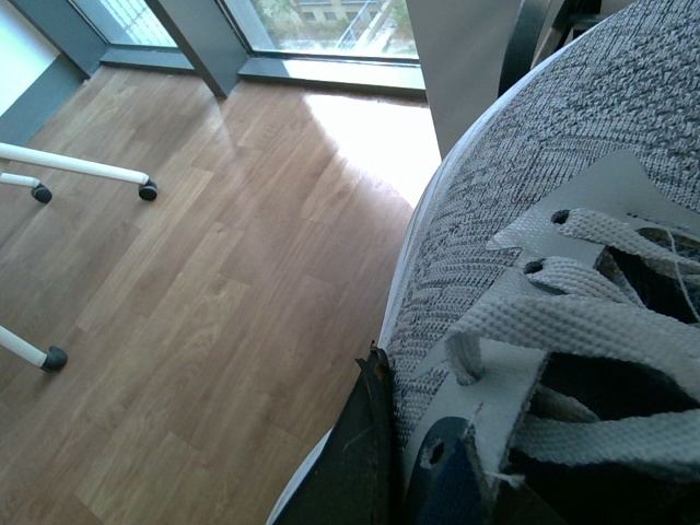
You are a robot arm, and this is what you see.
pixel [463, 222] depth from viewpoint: 10 cm
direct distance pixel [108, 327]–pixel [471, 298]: 114 cm
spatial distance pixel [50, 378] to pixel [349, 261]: 77 cm
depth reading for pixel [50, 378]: 103 cm
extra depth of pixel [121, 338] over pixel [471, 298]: 93 cm
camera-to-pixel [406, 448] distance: 7 cm
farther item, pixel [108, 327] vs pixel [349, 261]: Pixel [108, 327]
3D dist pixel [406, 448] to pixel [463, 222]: 5 cm
